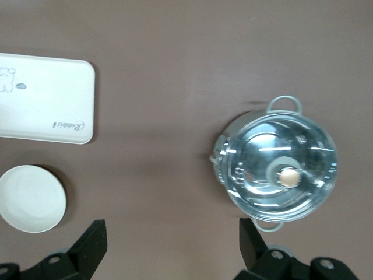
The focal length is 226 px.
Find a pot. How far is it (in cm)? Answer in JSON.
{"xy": [277, 175], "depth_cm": 42.8}
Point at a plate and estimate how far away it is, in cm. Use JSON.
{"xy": [31, 199], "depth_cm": 64.4}
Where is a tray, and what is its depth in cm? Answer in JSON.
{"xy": [43, 99], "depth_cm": 59.9}
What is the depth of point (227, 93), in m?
0.581
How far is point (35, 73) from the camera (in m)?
0.590
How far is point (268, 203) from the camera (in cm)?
53.1
